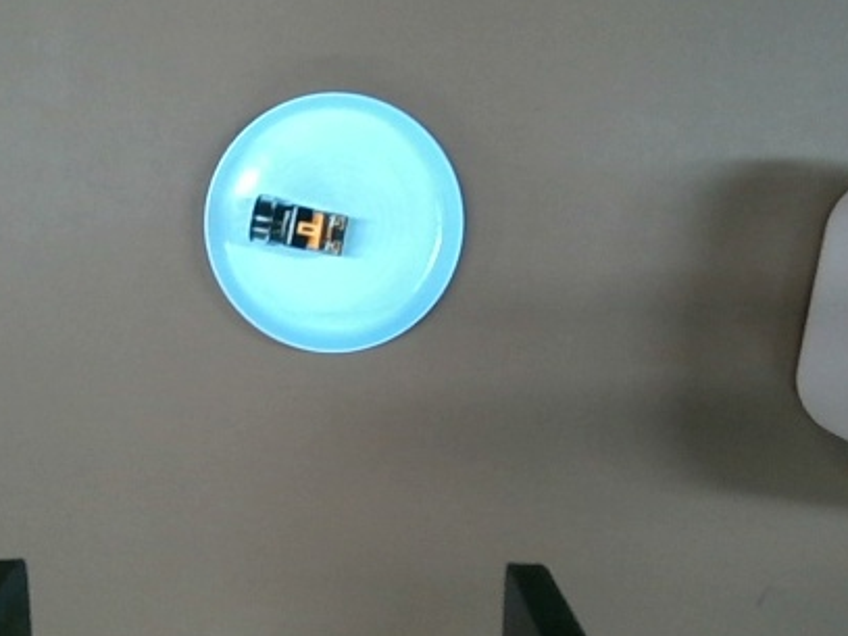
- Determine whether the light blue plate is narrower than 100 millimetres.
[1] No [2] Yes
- [1] No
